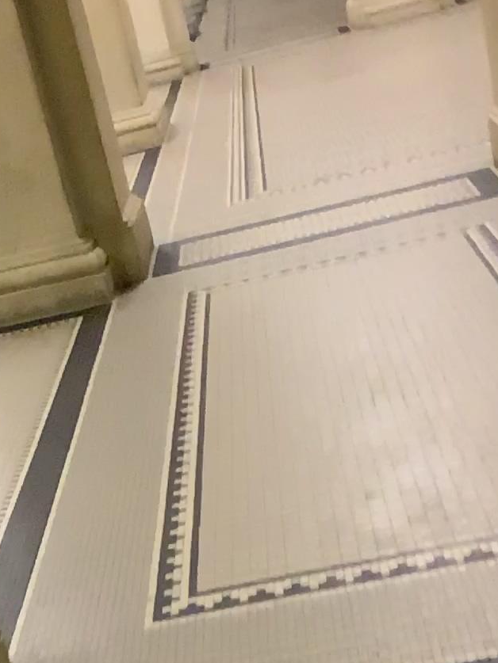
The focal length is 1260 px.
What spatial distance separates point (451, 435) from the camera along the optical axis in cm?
336

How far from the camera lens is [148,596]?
2.87m

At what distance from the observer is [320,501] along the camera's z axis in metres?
3.15

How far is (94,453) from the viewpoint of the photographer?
3785 millimetres

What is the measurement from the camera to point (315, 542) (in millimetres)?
2951

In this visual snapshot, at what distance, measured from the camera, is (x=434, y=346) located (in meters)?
4.06
